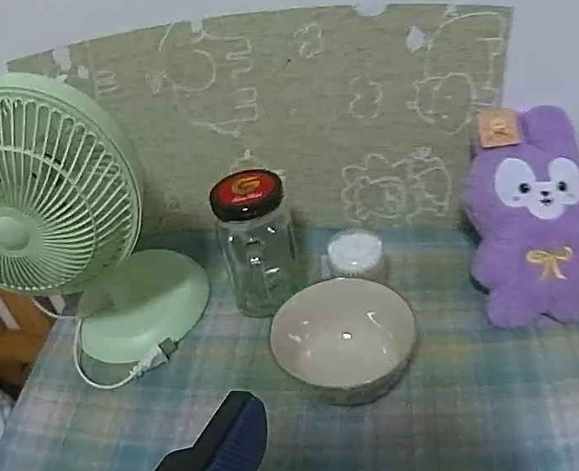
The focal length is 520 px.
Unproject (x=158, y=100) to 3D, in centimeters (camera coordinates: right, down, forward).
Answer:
(-15.8, -15.3, 57.4)

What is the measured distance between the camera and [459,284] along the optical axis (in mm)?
539

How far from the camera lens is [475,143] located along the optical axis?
1.638 feet

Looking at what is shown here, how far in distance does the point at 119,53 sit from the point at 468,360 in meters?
0.499

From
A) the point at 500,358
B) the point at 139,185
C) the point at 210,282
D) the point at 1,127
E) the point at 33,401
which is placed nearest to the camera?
the point at 1,127

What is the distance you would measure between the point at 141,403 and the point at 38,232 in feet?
0.667

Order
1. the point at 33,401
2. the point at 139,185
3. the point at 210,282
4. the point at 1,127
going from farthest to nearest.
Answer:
the point at 210,282 → the point at 33,401 → the point at 139,185 → the point at 1,127

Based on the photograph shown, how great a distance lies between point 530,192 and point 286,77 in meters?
0.277

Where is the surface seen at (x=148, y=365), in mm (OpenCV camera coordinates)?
(-151, 129, 511)

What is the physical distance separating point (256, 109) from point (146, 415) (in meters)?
0.338

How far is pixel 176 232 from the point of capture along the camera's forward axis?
687 mm

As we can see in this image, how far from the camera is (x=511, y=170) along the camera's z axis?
461 millimetres

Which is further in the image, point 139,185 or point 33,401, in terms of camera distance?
point 33,401

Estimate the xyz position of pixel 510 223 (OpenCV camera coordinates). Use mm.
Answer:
(207, -12, 456)

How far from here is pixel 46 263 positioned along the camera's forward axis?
1.329 ft

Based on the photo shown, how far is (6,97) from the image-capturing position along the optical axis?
1.077 feet

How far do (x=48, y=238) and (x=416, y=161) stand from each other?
39.1 centimetres

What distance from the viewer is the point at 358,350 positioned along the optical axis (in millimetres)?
460

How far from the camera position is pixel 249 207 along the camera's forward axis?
0.470 meters

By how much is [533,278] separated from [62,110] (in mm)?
432

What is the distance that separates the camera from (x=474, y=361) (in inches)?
17.85

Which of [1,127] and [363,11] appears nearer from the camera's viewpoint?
[1,127]
